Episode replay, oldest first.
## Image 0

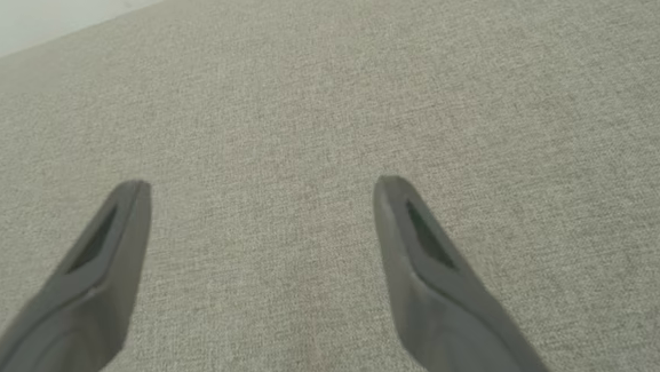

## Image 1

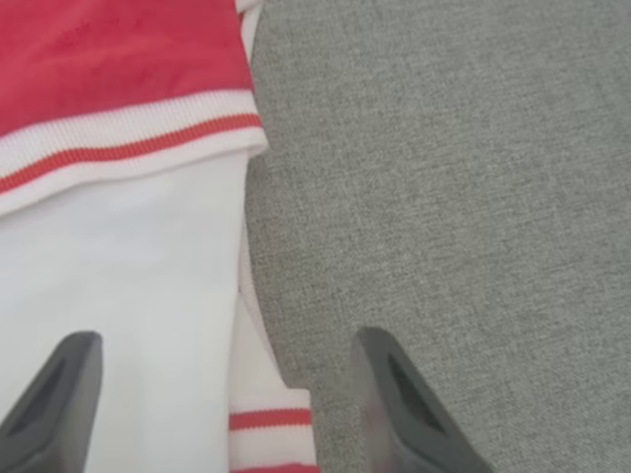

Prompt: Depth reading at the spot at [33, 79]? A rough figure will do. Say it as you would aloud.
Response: One hundred thirty-nine millimetres

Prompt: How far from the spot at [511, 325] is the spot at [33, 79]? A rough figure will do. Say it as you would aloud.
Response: One hundred thirty-three millimetres

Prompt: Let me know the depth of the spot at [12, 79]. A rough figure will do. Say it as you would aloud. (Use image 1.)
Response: One hundred forty millimetres

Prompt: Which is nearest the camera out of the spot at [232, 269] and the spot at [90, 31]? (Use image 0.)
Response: The spot at [232, 269]

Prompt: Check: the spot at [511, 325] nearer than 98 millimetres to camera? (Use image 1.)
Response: No

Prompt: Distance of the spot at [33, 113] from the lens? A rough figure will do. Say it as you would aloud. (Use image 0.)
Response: Three hundred forty-nine millimetres

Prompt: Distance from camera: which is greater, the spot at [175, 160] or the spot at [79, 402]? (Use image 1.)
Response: The spot at [175, 160]

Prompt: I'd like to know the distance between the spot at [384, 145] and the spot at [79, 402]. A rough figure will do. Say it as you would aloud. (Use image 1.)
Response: One hundred twenty-one millimetres

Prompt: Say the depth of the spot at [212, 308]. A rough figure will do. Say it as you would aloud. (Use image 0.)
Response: Two hundred fourteen millimetres

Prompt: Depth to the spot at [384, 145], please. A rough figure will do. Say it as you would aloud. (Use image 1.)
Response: One hundred eighty-four millimetres

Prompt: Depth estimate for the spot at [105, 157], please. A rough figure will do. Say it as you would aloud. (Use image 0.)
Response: Two hundred ninety millimetres

